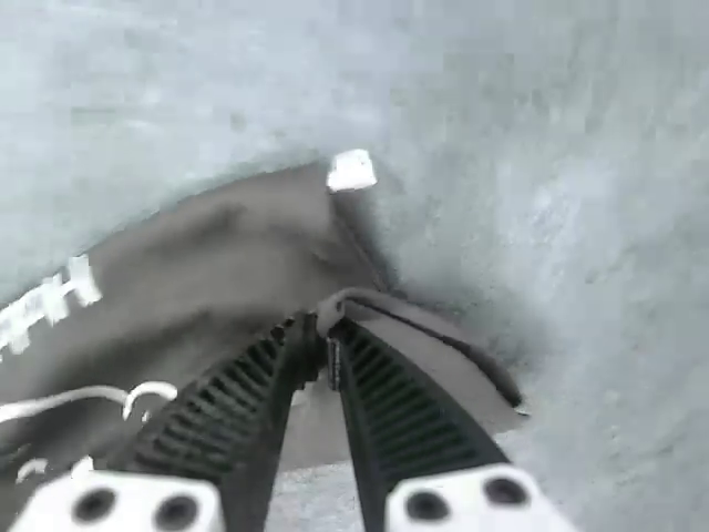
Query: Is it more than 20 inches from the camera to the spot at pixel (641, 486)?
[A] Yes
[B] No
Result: B
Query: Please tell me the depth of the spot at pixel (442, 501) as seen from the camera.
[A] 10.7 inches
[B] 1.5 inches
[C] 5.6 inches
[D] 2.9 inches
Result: D
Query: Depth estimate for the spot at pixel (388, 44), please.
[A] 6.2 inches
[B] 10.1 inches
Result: A
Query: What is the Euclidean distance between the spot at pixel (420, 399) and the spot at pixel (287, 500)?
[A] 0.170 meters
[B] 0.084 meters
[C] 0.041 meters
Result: A
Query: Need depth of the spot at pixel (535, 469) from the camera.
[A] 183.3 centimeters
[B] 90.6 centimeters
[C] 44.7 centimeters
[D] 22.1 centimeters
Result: D
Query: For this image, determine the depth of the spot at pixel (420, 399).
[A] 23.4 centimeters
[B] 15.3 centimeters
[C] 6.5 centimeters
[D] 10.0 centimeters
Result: D
